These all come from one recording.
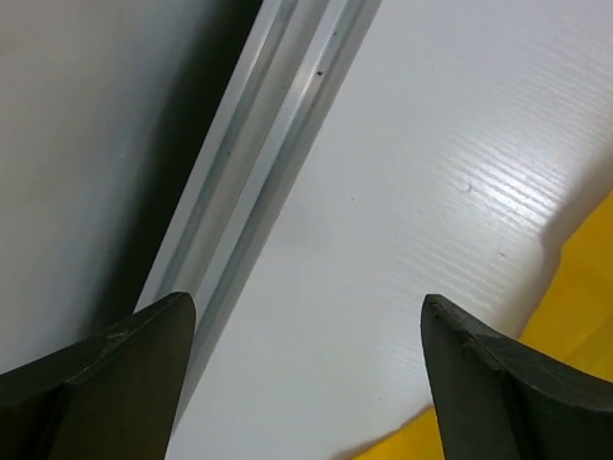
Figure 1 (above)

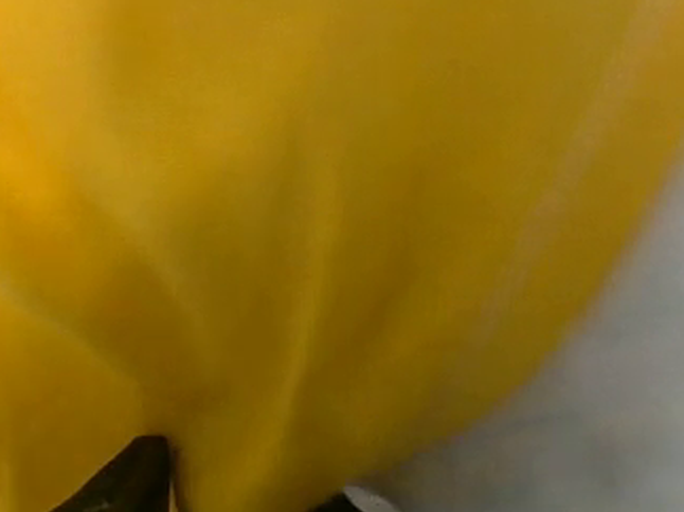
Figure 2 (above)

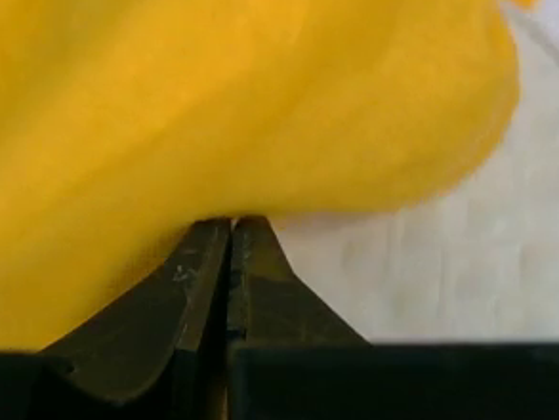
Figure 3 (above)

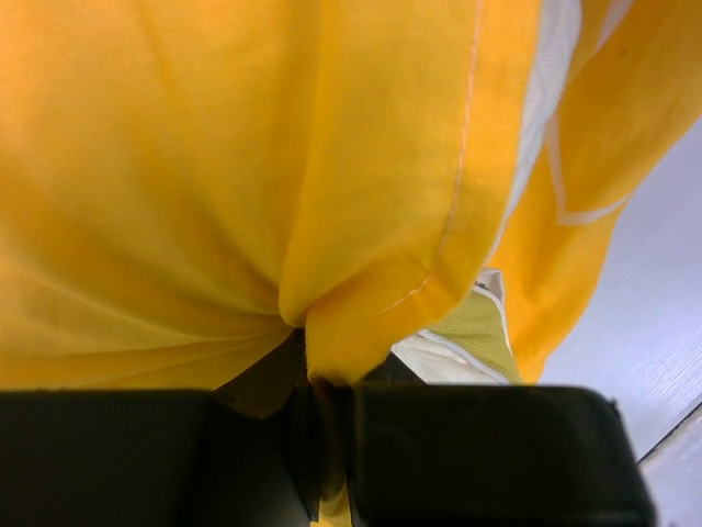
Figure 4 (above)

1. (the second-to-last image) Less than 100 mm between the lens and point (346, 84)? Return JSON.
{"answer": false}
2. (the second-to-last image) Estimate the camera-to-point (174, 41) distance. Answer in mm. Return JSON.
{"answer_mm": 171}
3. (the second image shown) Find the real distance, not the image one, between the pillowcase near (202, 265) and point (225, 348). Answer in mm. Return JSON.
{"answer_mm": 15}
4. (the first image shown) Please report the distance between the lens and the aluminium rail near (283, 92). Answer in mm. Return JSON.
{"answer_mm": 282}
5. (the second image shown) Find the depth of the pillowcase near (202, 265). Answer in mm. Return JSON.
{"answer_mm": 140}
